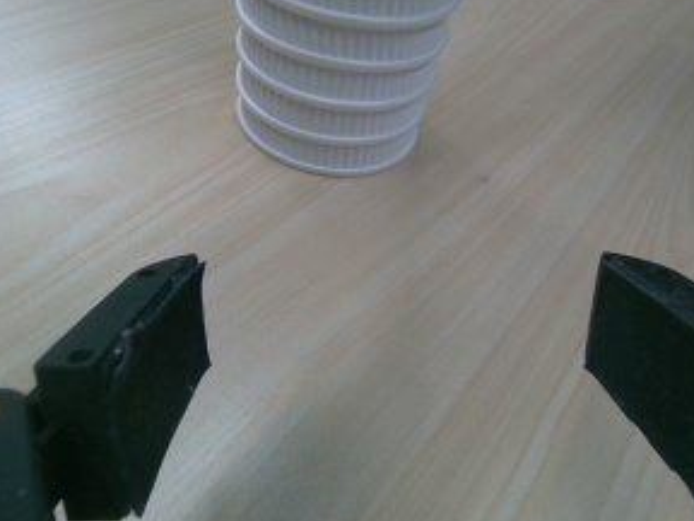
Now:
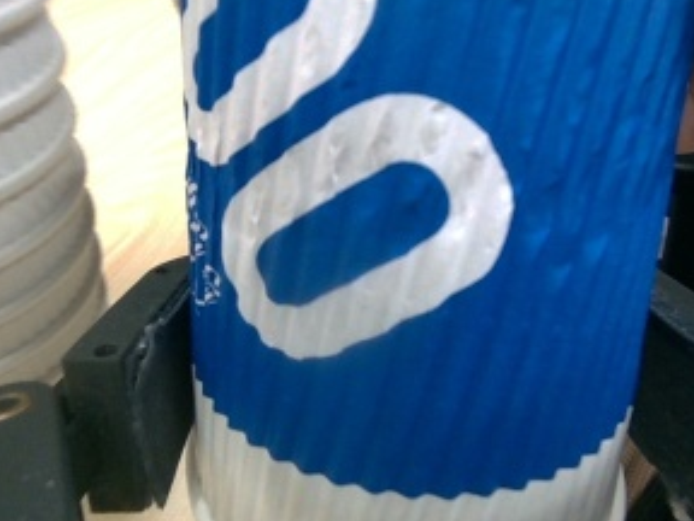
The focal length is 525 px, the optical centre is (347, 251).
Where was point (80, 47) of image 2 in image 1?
out of view
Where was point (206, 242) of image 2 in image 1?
moved
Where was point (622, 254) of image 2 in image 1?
moved
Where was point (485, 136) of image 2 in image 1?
out of view
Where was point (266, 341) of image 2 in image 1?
out of view
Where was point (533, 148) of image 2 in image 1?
out of view
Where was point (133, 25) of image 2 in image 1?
out of view
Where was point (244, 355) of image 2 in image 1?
moved
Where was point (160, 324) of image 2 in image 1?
on the gripper
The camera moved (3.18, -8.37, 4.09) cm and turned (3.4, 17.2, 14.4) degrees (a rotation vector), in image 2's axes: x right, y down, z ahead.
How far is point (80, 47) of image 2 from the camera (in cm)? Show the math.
Same point in image 1: out of view, so can't triangulate
Depth ≈ 38.7 cm
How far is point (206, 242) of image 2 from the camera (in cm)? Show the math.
Same point in image 1: it moved, so can't triangulate
Depth ≈ 6.1 cm
